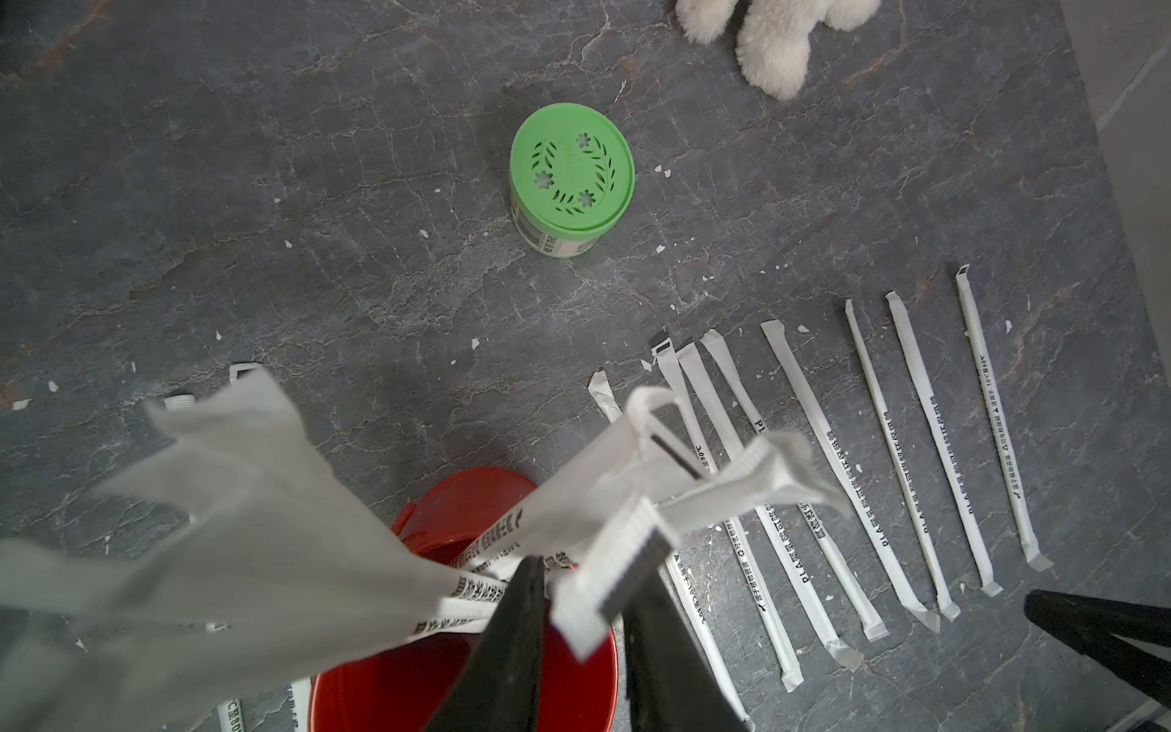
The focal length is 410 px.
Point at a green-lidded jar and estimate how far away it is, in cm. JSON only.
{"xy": [571, 171], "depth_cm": 22.0}
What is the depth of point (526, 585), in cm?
8.3
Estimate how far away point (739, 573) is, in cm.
27.4
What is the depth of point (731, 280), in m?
0.292
